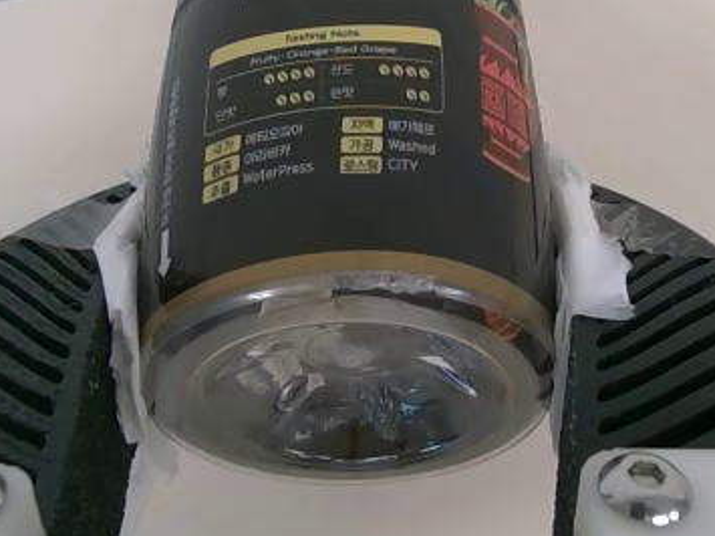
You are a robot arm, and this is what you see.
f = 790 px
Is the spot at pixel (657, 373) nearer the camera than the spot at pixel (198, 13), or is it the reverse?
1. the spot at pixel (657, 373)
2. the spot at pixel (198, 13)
1. the spot at pixel (657, 373)
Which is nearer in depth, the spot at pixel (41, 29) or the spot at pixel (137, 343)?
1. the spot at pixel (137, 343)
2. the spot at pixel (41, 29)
1. the spot at pixel (137, 343)
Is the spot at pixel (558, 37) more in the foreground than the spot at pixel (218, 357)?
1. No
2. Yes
1. No
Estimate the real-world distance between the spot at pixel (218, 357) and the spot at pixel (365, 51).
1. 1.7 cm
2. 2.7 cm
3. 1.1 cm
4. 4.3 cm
4. 4.3 cm
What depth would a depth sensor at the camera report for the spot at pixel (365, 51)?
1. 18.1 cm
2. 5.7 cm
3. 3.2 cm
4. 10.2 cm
4. 10.2 cm
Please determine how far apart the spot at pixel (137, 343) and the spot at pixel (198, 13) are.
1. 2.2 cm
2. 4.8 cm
2. 4.8 cm
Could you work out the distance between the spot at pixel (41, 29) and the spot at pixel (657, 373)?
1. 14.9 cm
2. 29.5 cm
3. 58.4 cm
2. 29.5 cm
